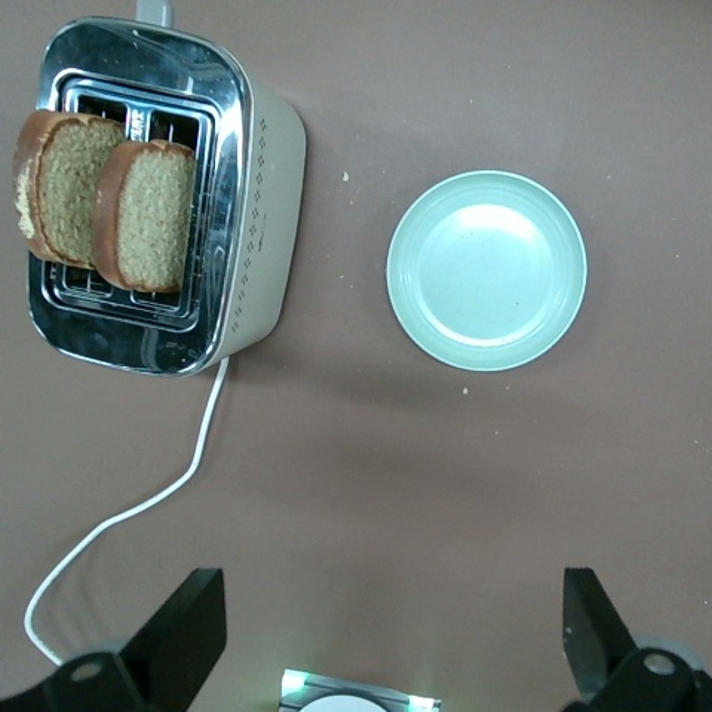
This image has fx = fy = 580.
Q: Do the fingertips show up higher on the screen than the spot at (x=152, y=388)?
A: No
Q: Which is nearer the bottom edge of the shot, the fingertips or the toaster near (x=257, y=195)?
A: The fingertips
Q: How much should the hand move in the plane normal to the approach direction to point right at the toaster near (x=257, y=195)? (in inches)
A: Left 5.0 in; up 6.6 in
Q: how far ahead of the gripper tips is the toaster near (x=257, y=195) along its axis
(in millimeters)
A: 298 mm
